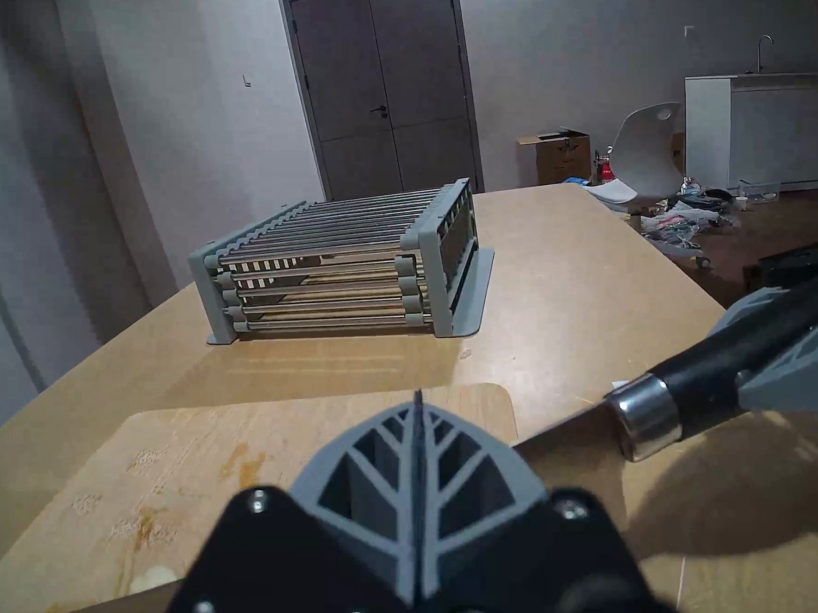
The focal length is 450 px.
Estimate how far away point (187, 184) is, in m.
2.043
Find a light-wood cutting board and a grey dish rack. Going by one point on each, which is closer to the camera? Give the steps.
Light-wood cutting board: pixel (126, 527), depth ~ 19.1 cm
Grey dish rack: pixel (400, 261), depth ~ 34.2 cm
Comparison: 19.1 < 34.2
Closer to the camera: light-wood cutting board
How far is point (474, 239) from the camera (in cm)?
53.3
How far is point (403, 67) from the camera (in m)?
3.899
